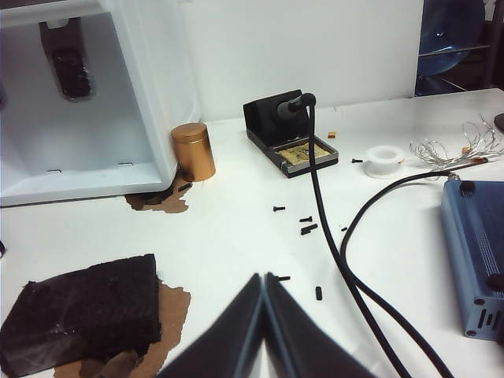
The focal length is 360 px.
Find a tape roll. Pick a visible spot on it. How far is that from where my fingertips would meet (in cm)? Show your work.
Where the fingertips would meet: at (222, 327), depth ≈ 9.6 cm
Tape roll: at (382, 164), depth ≈ 41.7 cm
Forward = object depth - fingertip depth = 41.7 - 9.6 = 32.1 cm
Right of the fingertips ≈ 15.5 cm
Down from the fingertips ≈ -6.4 cm
Total distance = sqrt(forward^2 + right^2 + down^2) = sqrt(32.1^2 + 15.5^2 + (-6.4)^2) = 36.2 cm
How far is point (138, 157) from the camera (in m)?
0.479
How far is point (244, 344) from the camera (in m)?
0.074
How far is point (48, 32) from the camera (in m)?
0.357
